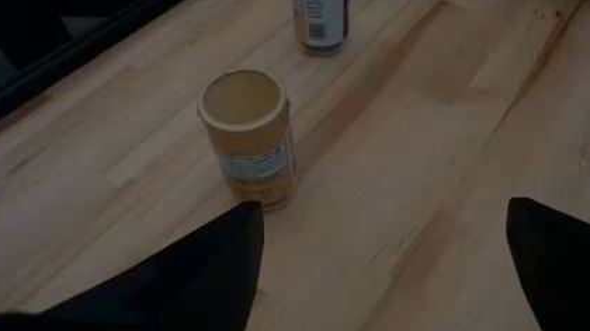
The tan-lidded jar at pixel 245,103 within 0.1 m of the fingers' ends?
Nope.
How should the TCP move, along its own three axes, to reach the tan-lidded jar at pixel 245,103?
0.078 m left, 0.024 m down, 0.198 m forward.
